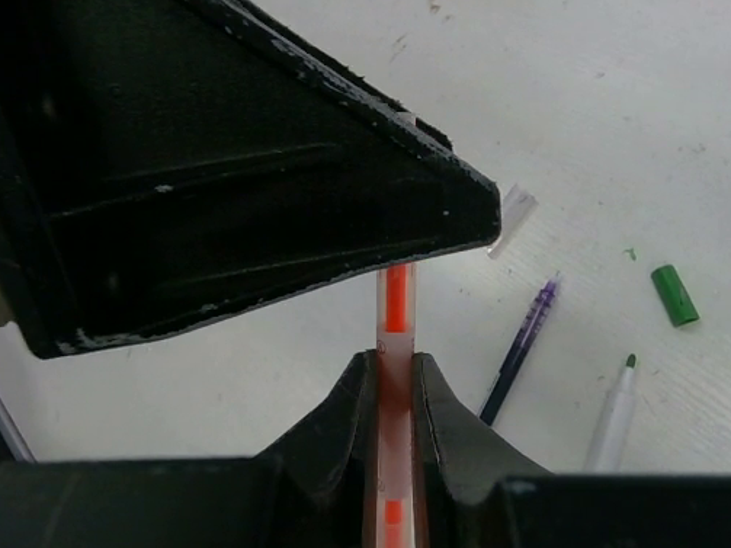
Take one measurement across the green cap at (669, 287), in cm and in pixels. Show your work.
Real size ≈ 3.1 cm
Edge pixels: (659, 267), (687, 323)
Apparent size = √((687 - 659)² + (323 - 267)²) = 63 px
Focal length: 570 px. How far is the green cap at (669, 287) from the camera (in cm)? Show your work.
Distance = focal length · real size / apparent size = 570 · 3.1 / 63 = 28.0 cm
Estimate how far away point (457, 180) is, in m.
0.110
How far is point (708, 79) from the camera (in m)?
0.317
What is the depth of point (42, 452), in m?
0.441
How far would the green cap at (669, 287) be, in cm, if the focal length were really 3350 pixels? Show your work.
Distance = focal length · real size / apparent size = 3350 · 3.1 / 63 = 164.8 cm
